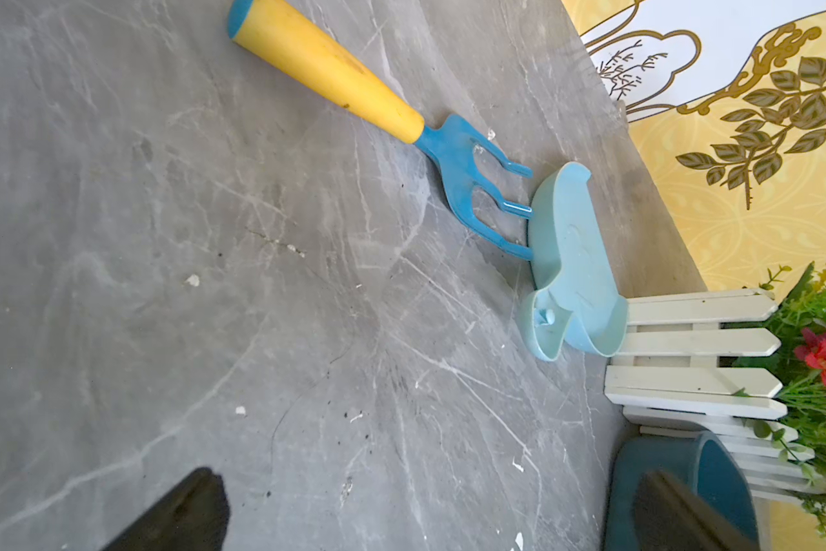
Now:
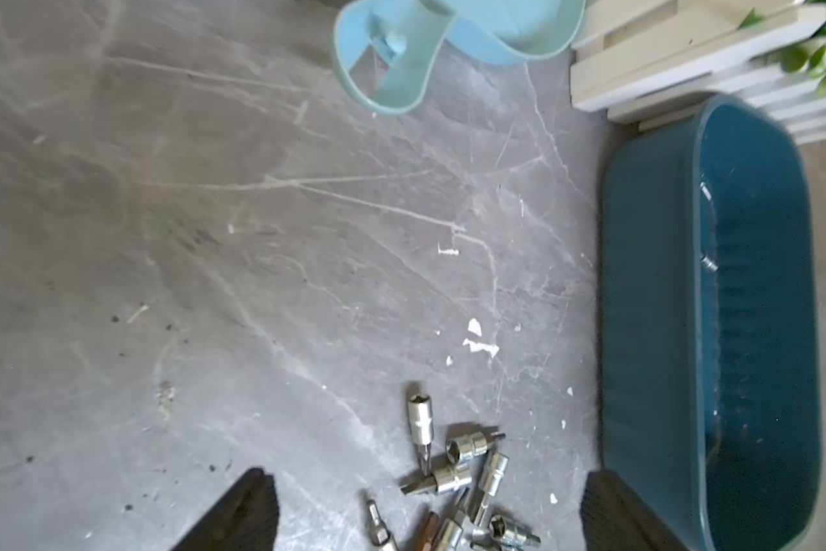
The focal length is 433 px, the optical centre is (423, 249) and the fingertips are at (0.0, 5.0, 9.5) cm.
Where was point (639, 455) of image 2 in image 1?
out of view
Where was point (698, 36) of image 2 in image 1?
[703, 388]
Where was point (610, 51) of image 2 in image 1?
[637, 369]
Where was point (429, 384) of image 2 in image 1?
out of view
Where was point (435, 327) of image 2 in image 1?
[497, 526]
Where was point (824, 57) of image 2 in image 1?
[782, 437]
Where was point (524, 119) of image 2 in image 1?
[576, 390]
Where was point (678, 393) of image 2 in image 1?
out of view
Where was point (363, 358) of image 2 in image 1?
[452, 527]
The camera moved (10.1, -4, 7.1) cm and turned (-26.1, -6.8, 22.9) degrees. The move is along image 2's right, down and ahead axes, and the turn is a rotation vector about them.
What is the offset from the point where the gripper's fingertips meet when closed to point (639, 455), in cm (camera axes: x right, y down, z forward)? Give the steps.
Same point in image 1: out of view, so can't triangulate
Estimated depth ≈ 23.6 cm
Right of the camera ≈ 11.8 cm
Down from the camera ≈ 10.5 cm
Offset = (right, down, depth) - fingertips = (11.8, 10.5, 23.6) - (0.0, 5.0, 9.5) = (11.8, 5.5, 14.1) cm
Would the fingertips close on that exact spot? no
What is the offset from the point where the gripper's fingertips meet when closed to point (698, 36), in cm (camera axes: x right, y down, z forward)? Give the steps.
Same point in image 1: (703, 388)
Lens distortion: small
With the camera's turn undone = (703, 388) rotated by (26.1, 6.8, -22.9) degrees = (784, 50)
Parallax in x = 784 - 698 = 86 px
Pixels from centre = 784 - 423 = 361 px
Depth = (focal length · move right - pixels from centre · move ahead) / parallax = (433 · 10.1 - 361 · 7.1) / 86 = (4373.3 - 2563.1) / 86 = 1810.2 / 86 = 21.0 cm
Right of the camera ≈ 13.4 cm
Down from the camera ≈ -9.7 cm
Offset = (right, down, depth) - fingertips = (13.4, -9.7, 21.0) - (0.0, 5.0, 9.5) = (13.4, -14.7, 11.5) cm
Would the fingertips close on that exact spot? no
